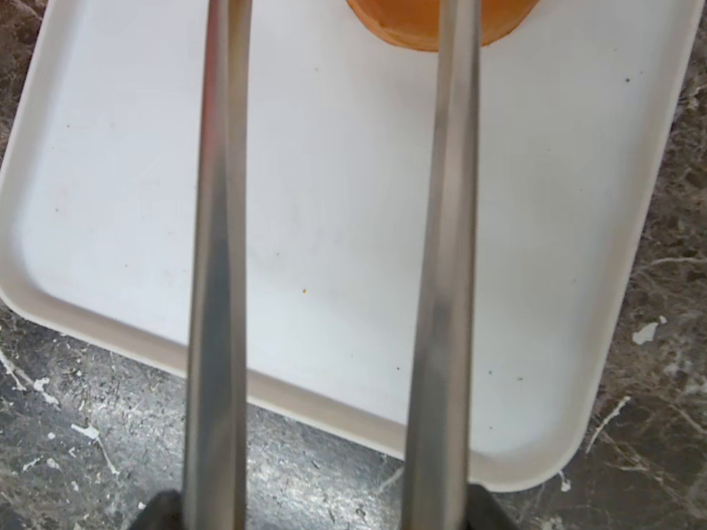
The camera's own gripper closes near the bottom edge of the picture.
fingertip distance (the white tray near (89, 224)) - 180 millimetres
